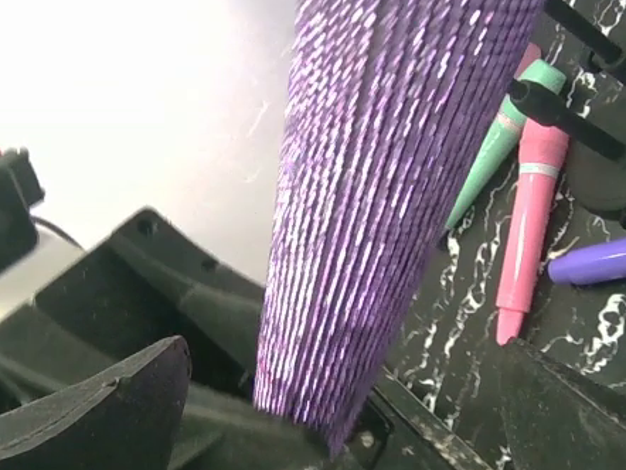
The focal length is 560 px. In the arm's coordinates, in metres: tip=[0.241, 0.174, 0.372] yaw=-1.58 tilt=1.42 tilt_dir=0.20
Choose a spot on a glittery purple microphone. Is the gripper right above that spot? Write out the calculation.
Glittery purple microphone: at (417, 21)
Going straight down, the gripper lands at: (340, 349)
Gap right in the image ≈ 0.070 m
Gap up in the image ≈ 0.033 m
Image right, in the arm's axes = (cos(yaw), sin(yaw)) = (cos(-1.58), sin(-1.58)) = (-0.009, -1.000)
Image up, in the arm's axes = (-sin(yaw), cos(yaw)) = (1.000, -0.009)
Move = gap right · image right + gap up · image up = 0.070 · (-0.009, -1.000) + 0.033 · (1.000, -0.009) = (0.032, -0.070) m
Goal = tip + move = (0.241, 0.174) + (0.032, -0.070) = (0.273, 0.104) m
Distance to move = √(0.032² + (-0.070)²) = 0.077 m
Lined up (within 0.02 m)? 0.077 ≥ 0.02, so no
